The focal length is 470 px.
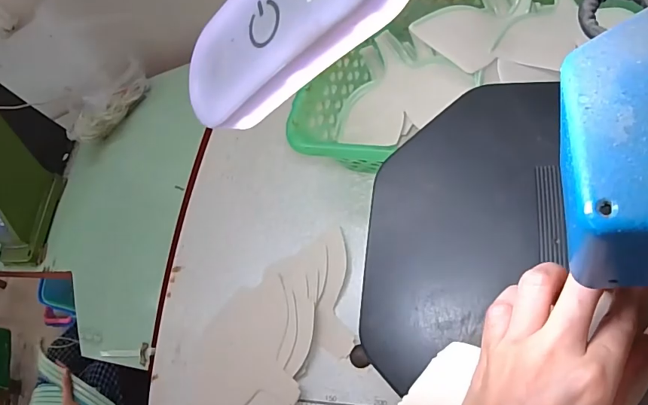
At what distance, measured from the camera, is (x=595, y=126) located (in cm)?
11.9

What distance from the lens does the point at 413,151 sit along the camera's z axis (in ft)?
0.921

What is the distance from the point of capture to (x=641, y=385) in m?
0.167

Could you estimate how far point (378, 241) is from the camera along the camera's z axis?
0.261 metres

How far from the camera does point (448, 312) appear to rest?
22.6 cm

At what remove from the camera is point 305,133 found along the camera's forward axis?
472 millimetres

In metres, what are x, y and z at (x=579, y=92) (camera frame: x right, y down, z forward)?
(0.078, -0.037, 0.127)

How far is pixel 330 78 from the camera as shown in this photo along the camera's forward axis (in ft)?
1.670

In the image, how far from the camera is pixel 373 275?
25.3 centimetres

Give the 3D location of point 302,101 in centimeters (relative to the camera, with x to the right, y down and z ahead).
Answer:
(-2.5, -10.5, 48.1)

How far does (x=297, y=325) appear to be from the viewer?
0.454 metres

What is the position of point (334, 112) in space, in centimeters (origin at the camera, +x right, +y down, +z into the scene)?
(0.9, -10.0, 51.5)
